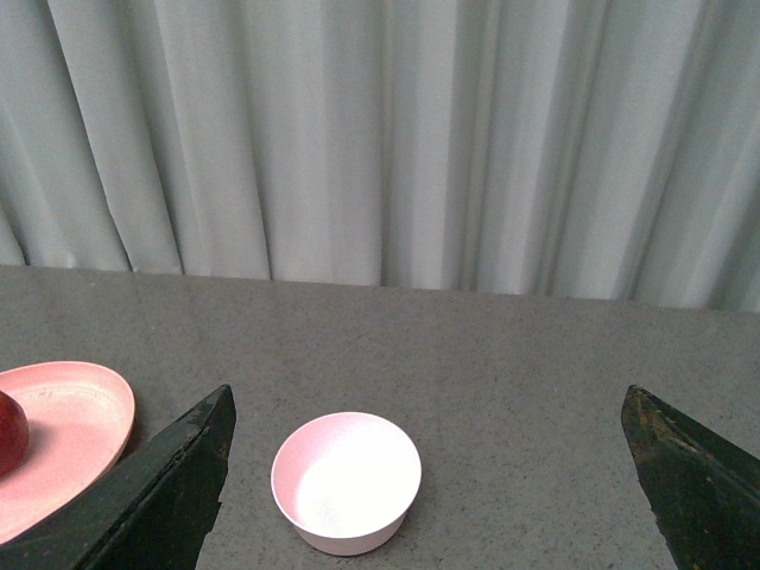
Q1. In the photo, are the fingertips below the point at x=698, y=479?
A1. no

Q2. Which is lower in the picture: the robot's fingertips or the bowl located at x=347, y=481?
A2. the bowl located at x=347, y=481

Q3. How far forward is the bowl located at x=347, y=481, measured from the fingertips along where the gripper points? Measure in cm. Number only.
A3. 20.6

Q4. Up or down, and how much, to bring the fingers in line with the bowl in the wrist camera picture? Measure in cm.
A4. down 29.2

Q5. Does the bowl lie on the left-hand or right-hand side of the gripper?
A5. left

